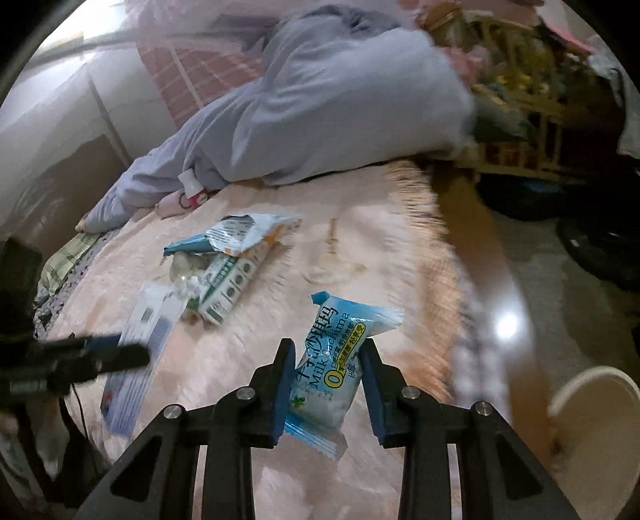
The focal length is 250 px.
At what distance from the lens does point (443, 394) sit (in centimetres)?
12.5

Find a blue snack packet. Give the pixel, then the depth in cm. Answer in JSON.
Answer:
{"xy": [332, 368], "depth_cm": 10.4}

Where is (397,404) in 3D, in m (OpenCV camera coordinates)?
(0.025, 0.040, 0.072)

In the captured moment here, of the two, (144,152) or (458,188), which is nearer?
(458,188)

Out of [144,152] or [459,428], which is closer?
[459,428]

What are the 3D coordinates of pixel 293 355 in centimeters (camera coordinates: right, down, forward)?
(-1.3, 3.3, 11.1)

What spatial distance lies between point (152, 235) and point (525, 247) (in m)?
1.209

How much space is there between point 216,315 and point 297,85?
1.007 feet

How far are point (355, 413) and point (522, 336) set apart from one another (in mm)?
143

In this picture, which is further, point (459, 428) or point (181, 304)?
point (181, 304)

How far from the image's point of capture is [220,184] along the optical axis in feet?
1.641

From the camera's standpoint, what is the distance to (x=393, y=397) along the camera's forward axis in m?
0.075

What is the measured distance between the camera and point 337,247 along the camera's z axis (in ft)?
0.853

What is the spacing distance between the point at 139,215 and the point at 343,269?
33.17 inches

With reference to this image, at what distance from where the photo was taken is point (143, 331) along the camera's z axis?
0.135 m

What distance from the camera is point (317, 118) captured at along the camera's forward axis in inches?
9.74

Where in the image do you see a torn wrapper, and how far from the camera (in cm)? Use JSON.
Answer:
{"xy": [248, 232], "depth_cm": 23.9}

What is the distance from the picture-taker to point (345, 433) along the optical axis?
0.448 feet

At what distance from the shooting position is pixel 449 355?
0.137 metres
